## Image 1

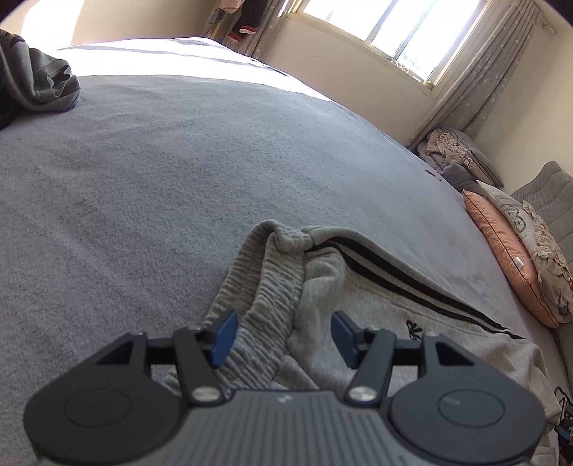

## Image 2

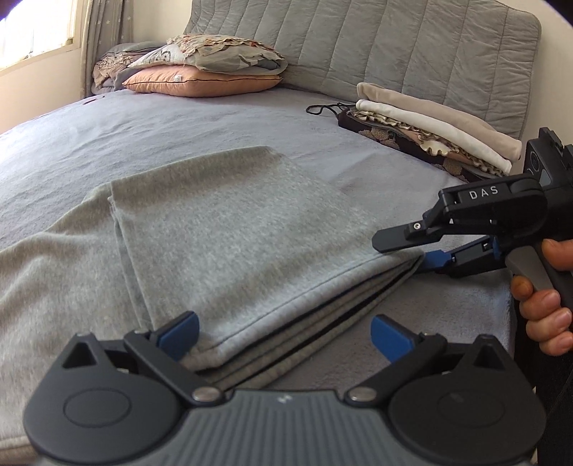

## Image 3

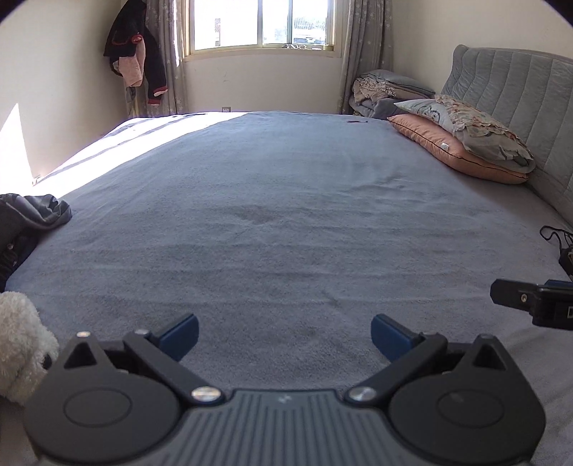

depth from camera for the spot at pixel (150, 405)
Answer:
roughly 52 millimeters
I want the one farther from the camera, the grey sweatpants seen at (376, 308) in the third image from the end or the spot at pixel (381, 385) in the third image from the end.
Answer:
the grey sweatpants seen at (376, 308) in the third image from the end
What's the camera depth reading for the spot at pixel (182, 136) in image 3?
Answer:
roughly 1018 millimeters
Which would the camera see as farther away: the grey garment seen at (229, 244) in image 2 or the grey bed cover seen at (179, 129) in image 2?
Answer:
the grey bed cover
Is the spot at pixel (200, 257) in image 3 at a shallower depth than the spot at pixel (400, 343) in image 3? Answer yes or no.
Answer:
no
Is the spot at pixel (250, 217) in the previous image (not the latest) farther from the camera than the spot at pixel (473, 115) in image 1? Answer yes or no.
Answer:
no
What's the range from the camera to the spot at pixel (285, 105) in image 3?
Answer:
roughly 2267 millimeters
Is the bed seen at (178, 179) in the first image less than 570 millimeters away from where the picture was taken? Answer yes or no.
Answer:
yes
